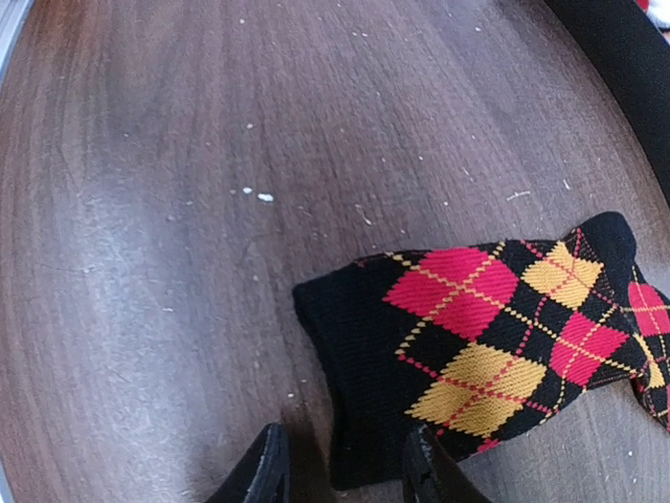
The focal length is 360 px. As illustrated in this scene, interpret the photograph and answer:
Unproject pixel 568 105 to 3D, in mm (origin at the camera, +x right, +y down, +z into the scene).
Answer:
(160, -100, 198)

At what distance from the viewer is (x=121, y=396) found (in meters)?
0.09

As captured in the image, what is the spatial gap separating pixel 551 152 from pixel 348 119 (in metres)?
0.12

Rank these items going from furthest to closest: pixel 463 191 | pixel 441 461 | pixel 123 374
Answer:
1. pixel 463 191
2. pixel 123 374
3. pixel 441 461

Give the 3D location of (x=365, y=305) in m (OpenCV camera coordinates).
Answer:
(0.008, 0.018, 0.116)

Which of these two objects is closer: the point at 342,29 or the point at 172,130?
the point at 172,130

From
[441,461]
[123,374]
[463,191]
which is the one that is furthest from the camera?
[463,191]

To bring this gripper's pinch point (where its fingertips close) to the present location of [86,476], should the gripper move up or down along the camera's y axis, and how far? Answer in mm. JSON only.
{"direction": "down", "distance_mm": 20}

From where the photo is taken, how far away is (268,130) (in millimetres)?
133

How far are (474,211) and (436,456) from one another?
4.13 inches

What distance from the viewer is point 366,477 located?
0.324 ft

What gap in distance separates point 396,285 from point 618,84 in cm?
29.6

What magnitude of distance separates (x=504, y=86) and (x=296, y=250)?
0.528 feet

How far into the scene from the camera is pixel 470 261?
0.406 feet

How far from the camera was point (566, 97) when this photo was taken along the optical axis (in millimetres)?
201

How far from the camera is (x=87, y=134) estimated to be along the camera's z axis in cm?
11.4

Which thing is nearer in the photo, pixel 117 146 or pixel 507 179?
pixel 117 146

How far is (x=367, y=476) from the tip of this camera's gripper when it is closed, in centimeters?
2.1

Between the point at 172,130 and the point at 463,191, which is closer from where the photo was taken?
the point at 172,130

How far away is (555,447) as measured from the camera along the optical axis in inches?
4.76

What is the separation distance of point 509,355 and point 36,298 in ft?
0.56

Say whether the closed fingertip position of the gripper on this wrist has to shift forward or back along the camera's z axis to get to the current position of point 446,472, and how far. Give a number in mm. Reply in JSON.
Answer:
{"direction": "back", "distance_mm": 28}

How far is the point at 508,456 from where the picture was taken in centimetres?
11.5

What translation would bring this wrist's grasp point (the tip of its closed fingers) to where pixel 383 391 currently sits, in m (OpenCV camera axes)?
(0.012, -0.009, 0.016)

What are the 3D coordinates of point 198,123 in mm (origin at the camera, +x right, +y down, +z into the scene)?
(-56, -50, 127)

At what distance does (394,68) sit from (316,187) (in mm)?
82

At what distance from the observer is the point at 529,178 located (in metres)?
0.16
